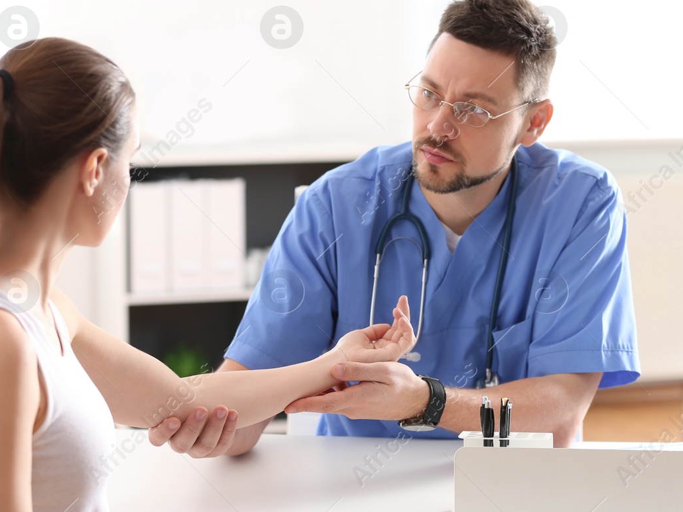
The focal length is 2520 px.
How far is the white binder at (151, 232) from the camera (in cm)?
459.1
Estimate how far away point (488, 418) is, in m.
3.197
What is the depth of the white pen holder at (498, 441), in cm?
320.2
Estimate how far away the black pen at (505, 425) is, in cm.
319.7
